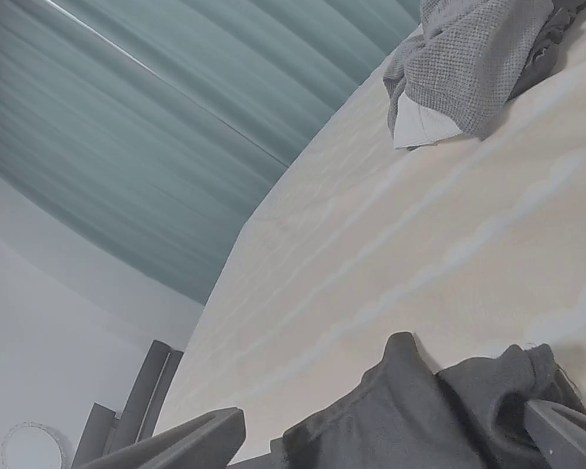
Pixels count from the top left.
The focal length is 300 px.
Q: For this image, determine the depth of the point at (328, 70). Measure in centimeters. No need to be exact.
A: 140 cm
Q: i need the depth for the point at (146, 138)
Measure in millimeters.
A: 1811 mm
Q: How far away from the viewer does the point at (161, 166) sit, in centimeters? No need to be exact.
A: 192 cm
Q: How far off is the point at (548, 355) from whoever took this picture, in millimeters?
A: 80 mm
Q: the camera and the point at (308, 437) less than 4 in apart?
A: No
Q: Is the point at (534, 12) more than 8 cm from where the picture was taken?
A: Yes
